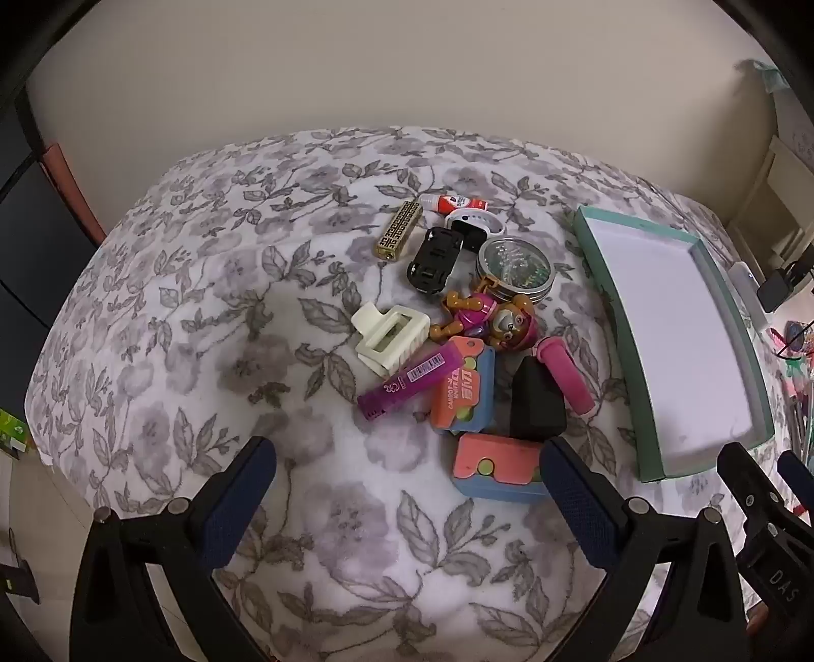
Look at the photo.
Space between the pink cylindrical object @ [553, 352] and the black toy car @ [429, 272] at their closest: 3.5 in
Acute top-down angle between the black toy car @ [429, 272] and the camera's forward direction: 26°
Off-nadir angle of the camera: 31°
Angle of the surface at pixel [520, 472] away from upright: 86°
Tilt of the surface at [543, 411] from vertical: 85°
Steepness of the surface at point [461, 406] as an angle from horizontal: 9°
